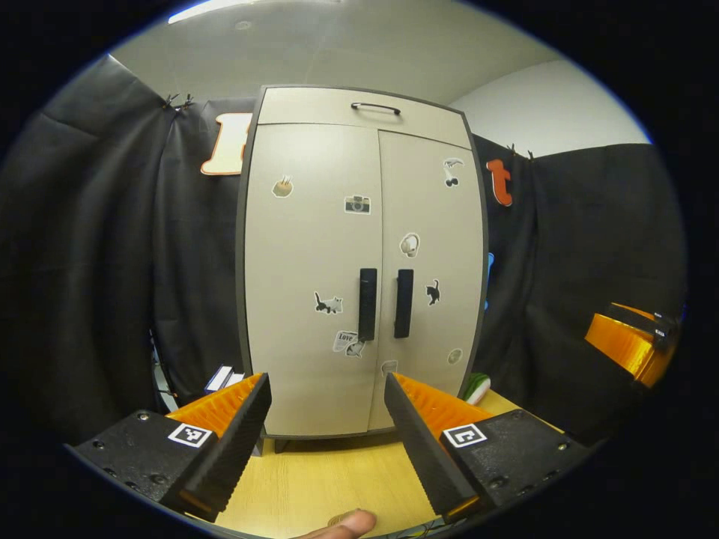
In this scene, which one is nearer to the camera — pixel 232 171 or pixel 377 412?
pixel 377 412

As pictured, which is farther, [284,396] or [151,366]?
[151,366]

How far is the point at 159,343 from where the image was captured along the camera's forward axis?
22.55 inches

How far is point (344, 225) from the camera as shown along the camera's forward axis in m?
0.413

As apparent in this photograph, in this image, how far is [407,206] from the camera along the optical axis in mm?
436

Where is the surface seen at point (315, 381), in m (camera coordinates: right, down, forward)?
(-0.081, 0.252, 0.421)

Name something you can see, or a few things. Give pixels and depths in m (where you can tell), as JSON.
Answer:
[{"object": "cabinet", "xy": [360, 269], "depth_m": 0.411}, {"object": "thin bar handle", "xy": [376, 106], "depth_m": 0.419}, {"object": "dark vertical handle", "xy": [366, 302], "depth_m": 0.411}, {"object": "pale wooden table", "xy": [331, 472]}]

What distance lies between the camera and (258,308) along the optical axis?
1.272 ft

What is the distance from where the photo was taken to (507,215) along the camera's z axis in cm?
92.0

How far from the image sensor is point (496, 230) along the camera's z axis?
3.014 ft

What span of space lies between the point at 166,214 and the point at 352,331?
2.393 ft

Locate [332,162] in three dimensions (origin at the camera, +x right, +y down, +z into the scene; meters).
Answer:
(-0.045, -0.227, 0.403)

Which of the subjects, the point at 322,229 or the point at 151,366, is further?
the point at 151,366

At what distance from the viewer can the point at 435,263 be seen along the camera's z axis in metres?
0.453

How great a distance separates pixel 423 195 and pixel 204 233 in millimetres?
676

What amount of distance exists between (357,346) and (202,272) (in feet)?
1.947

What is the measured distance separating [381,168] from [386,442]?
0.818 m

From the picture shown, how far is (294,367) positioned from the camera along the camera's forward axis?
409 millimetres
